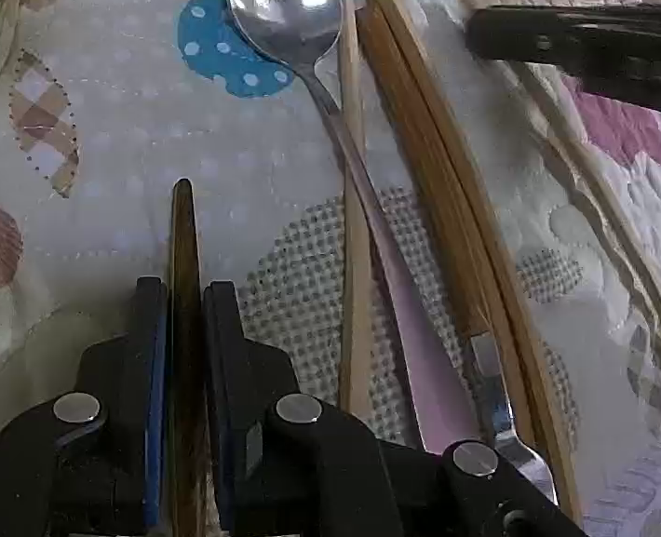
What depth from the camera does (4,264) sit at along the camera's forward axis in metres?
0.11

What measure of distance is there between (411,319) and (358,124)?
60mm

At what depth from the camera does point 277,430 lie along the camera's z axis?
8.1 centimetres

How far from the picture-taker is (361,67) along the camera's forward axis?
0.18m

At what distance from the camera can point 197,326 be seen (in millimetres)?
124

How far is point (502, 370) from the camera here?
154 millimetres

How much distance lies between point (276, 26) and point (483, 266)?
93mm

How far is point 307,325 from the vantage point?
14.1cm

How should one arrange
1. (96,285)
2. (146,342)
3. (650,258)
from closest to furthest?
1. (146,342)
2. (96,285)
3. (650,258)

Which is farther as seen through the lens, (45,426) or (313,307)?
(313,307)

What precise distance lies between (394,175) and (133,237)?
0.08 m

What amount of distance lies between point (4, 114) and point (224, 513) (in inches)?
4.33

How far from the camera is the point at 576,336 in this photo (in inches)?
7.15

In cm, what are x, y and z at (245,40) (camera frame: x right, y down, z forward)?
(-2.4, -6.9, 16.3)

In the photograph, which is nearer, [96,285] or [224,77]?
[96,285]

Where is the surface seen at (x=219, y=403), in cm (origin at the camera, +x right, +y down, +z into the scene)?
(-1.6, 2.1, 8.6)

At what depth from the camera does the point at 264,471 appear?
0.08 meters

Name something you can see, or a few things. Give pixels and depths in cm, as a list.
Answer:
- gold fork (185, 245): 13.3 cm
- steel spoon (281, 3): 15.9 cm
- table knife (500, 394): 15.3 cm
